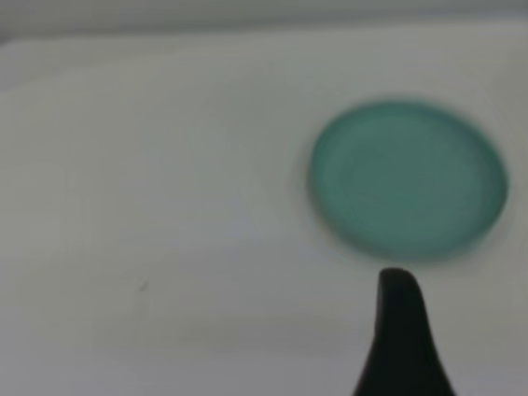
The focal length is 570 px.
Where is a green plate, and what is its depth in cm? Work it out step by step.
Location: (409, 179)
Endpoints: (311, 161), (506, 200)
Apparent size = √((506 - 311)² + (200 - 161)²) = 199 px
Actual size ≈ 19.6 cm
Depth = focal length · actual size / apparent size = 570 · 19.6 / 199 = 56.1 cm
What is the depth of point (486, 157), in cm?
60.0
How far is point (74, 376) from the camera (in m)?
0.45
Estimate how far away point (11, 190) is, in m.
0.56
